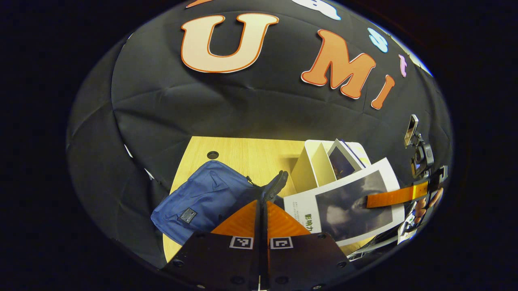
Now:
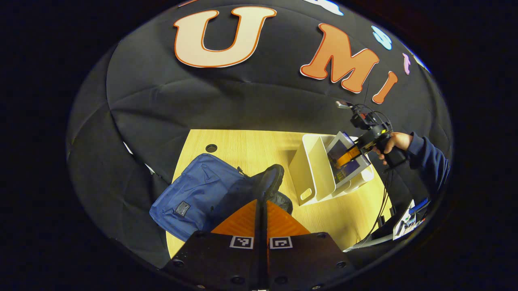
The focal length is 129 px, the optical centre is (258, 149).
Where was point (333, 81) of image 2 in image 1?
[333, 87]
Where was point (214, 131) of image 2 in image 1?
[216, 139]
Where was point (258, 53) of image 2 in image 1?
[261, 60]
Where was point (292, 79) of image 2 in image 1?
[293, 85]
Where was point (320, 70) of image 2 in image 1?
[320, 77]
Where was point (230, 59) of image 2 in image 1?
[235, 65]
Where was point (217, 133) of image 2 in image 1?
[219, 141]
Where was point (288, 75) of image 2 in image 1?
[289, 82]
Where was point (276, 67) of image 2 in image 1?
[278, 74]
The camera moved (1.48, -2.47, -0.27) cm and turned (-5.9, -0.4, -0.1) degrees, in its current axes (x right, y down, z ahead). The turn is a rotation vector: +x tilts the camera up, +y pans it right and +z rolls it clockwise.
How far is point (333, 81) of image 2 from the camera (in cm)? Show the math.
In image 1: (333, 87)
Lens distortion: too large to triangulate
Estimated depth ≈ 40.1 cm
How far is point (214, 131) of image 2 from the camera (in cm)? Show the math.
In image 1: (216, 139)
Lens distortion: small
Without the rotation = (216, 139) rotated by (5.9, 0.4, 0.1) degrees = (216, 125)
Shift in y = 125 − 131 = -6 px, too small to triangulate
Estimated depth ≈ 66.5 cm
